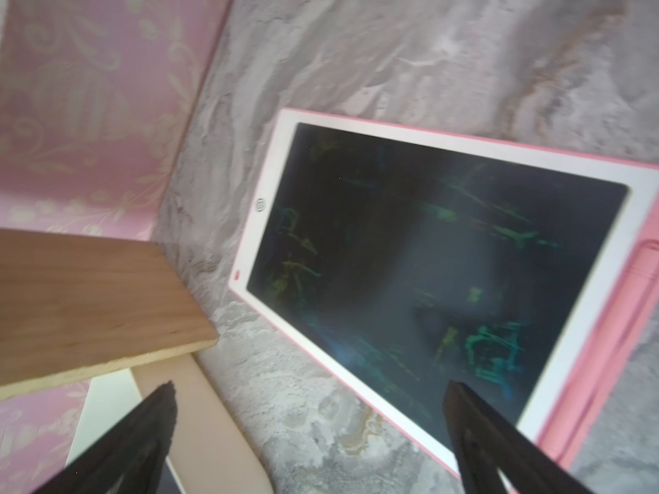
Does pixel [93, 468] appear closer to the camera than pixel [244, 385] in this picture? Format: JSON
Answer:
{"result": true}
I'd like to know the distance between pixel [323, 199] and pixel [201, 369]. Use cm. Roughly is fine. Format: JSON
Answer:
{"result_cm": 24}
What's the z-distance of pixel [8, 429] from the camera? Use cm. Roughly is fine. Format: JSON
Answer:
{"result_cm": 44}
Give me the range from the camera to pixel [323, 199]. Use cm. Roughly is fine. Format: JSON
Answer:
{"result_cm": 25}
